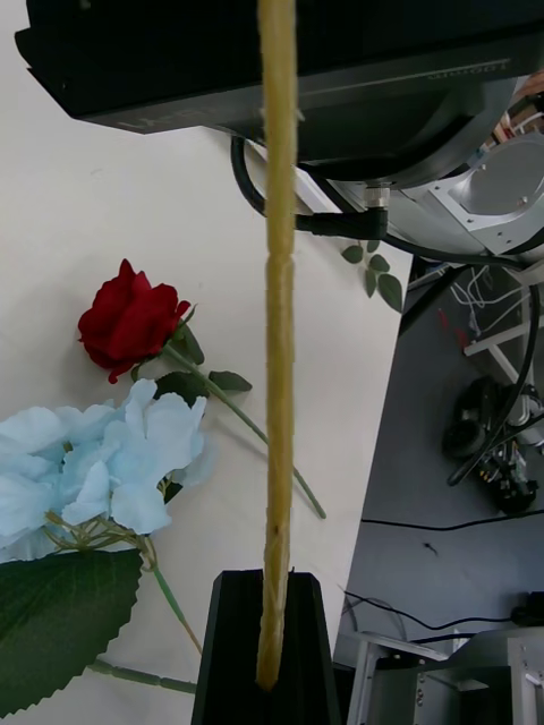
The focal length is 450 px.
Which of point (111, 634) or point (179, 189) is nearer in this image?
point (111, 634)

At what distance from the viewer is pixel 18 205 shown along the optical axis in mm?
362

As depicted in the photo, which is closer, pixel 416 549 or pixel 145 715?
pixel 145 715

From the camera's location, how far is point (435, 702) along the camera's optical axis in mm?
529

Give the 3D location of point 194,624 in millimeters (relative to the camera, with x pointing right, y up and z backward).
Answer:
(-57, -199, -334)

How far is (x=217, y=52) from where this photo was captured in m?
0.082

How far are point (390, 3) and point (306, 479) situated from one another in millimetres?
436

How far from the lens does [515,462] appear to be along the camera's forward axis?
7.208ft

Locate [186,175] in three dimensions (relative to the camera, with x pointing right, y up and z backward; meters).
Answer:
(-0.096, 0.218, -0.514)

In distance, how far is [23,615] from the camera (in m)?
0.202

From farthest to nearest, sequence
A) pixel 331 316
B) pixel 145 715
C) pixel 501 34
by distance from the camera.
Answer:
pixel 331 316, pixel 145 715, pixel 501 34

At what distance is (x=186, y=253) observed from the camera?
18.45 inches

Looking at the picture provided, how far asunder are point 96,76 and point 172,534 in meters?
0.325

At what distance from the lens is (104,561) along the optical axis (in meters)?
0.227

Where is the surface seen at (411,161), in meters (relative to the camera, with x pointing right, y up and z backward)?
(0.046, 0.065, -0.143)

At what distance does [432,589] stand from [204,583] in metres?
1.693

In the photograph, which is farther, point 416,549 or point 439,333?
point 439,333

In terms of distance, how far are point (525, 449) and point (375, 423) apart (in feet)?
7.252

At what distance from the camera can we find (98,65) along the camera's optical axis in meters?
0.091

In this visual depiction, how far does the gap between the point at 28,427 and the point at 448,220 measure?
0.844ft

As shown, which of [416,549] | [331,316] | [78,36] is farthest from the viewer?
[416,549]

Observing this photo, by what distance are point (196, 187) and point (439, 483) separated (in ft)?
6.167

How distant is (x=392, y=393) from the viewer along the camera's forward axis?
202.7cm
